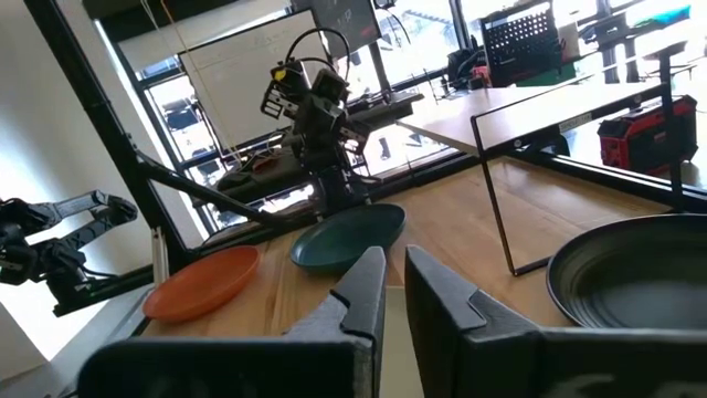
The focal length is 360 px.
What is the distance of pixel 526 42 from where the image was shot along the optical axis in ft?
7.800

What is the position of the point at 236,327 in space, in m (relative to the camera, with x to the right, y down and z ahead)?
(-0.163, 0.170, 0.474)

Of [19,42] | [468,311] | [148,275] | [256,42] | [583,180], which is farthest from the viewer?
[19,42]

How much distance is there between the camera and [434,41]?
10.326 feet

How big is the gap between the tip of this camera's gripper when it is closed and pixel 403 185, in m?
0.675

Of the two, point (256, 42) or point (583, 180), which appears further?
point (256, 42)

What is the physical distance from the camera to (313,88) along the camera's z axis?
1.989 ft

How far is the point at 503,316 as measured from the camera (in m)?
0.064

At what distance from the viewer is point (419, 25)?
311.2 cm

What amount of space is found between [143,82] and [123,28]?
0.395 m

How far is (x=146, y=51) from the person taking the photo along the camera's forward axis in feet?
8.833

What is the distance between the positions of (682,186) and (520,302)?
251mm

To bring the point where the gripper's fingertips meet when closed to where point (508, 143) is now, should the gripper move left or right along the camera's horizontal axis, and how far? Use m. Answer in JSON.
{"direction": "right", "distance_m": 0.134}

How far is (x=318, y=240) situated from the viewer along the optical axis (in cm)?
63.5

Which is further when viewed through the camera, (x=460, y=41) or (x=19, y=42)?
(x=460, y=41)

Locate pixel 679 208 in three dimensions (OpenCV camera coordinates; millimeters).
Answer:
(361, 10, 401)

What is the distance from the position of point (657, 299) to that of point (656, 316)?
22mm

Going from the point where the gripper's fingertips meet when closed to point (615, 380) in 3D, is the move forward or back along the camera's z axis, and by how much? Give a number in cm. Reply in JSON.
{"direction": "back", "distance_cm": 7.2}

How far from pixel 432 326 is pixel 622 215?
461mm

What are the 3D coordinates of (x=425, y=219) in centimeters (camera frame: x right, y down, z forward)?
(10.9, 3.3, 59.6)

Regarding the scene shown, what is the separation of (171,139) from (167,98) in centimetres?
31.8

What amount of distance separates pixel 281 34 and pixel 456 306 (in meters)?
1.930

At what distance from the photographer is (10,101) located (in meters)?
2.047

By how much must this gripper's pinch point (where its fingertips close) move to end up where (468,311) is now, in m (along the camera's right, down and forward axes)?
(0.010, 0.002, -0.043)

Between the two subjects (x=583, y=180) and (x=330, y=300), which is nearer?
(x=330, y=300)

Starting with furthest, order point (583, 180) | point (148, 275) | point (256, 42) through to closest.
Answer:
point (256, 42)
point (148, 275)
point (583, 180)

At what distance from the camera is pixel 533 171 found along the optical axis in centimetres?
63.2
